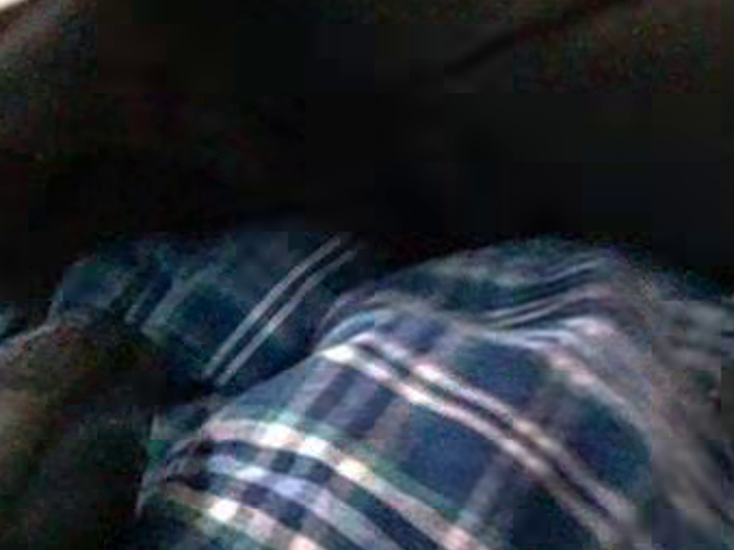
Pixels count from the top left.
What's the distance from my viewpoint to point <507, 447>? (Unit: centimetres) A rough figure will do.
About 9 cm
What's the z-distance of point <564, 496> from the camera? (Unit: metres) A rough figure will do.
About 0.09 m
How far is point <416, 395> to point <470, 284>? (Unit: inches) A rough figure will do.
About 1 in
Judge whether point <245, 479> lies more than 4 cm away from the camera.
Yes
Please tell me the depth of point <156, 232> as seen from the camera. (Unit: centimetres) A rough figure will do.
About 13 cm
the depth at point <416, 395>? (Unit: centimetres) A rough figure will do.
About 10 cm
